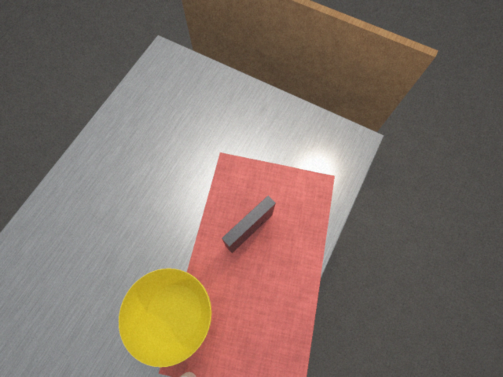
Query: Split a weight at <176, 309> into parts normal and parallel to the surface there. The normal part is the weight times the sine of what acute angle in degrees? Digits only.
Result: 90
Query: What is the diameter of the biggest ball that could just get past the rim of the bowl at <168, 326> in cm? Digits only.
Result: 16.3
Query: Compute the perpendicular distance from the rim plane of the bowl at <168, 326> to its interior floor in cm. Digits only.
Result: 7.5
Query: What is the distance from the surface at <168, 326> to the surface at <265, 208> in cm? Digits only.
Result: 30.6
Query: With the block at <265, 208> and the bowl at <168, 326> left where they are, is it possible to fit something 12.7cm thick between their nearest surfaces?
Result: no
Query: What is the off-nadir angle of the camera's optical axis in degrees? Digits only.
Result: 19
